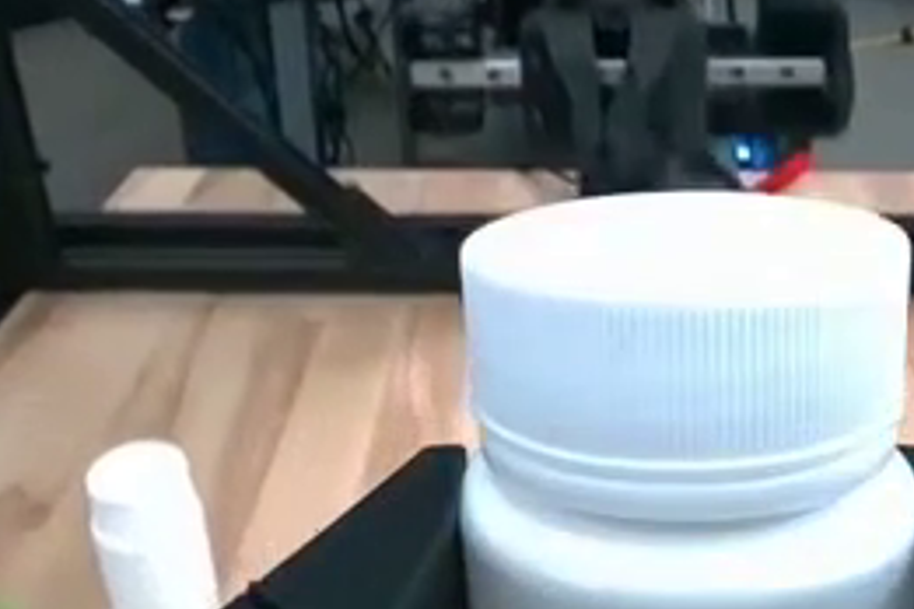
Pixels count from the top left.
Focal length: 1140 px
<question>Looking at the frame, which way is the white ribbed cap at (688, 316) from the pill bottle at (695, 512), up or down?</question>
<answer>up</answer>
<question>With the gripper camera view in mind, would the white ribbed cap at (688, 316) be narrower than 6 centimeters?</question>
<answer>yes</answer>
